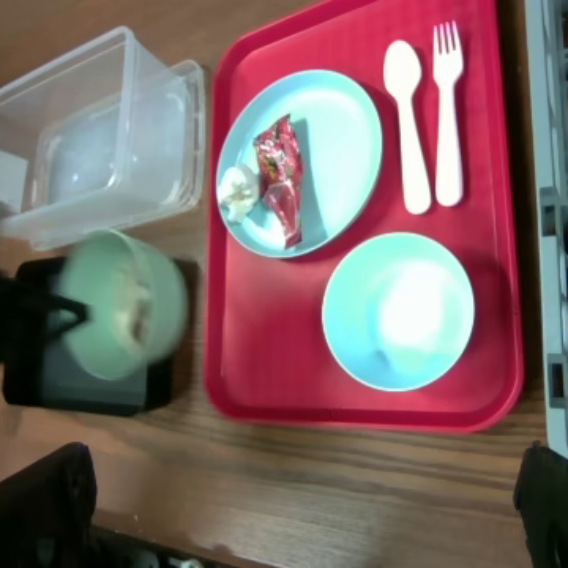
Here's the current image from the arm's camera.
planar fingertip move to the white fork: right: 11.8cm / up: 6.1cm
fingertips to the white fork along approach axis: 39.9cm
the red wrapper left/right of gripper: left
